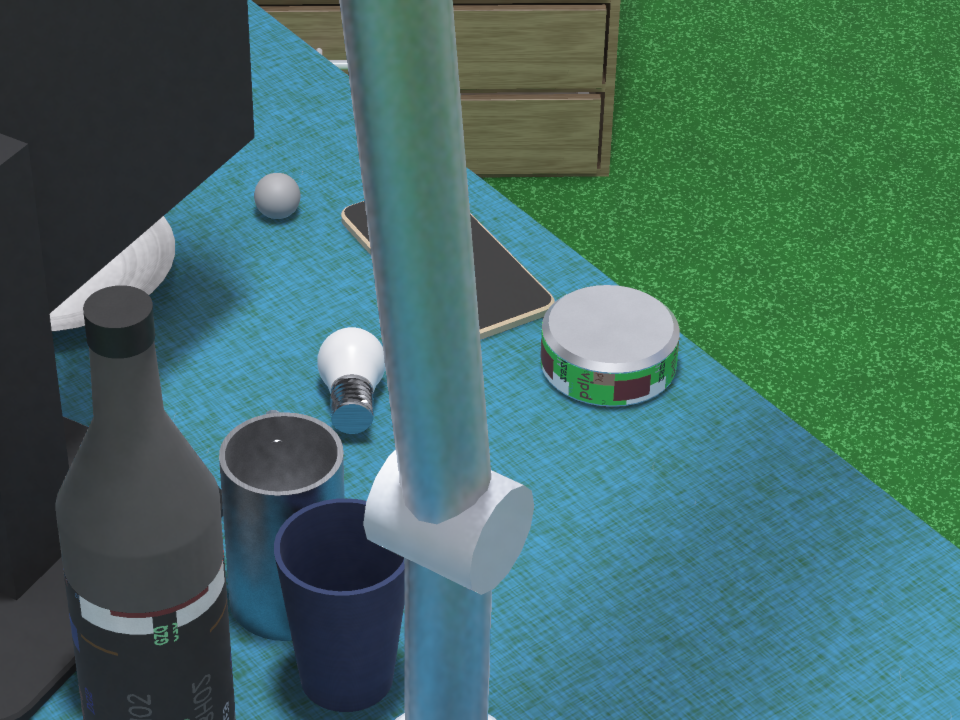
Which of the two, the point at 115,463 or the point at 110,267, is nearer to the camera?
the point at 115,463

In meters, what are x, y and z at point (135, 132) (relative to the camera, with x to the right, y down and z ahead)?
(-0.189, -0.125, 1.279)

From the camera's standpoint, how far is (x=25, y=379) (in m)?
1.215

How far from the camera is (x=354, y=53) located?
2.822 feet

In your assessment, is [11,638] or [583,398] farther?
[583,398]

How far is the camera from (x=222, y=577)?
1.113m

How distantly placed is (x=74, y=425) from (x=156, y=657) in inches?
12.65

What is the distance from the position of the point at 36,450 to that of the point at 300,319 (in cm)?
28.3

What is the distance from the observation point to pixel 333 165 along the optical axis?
5.329ft

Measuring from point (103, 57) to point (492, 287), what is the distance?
1.200ft

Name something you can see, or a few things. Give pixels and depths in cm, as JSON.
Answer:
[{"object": "bottle", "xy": [142, 539], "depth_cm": 105.8}, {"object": "cup", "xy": [340, 623], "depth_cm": 118.2}]

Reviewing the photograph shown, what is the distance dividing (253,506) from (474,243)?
380 mm

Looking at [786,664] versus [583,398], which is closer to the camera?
[786,664]

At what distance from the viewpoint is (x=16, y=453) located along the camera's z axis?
4.040 feet

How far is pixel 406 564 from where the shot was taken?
42.58 inches

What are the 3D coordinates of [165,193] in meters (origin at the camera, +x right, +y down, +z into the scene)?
(-0.179, -0.095, 1.328)

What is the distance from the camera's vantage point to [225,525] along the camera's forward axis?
1.249 m

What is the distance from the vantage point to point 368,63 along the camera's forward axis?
0.857 metres
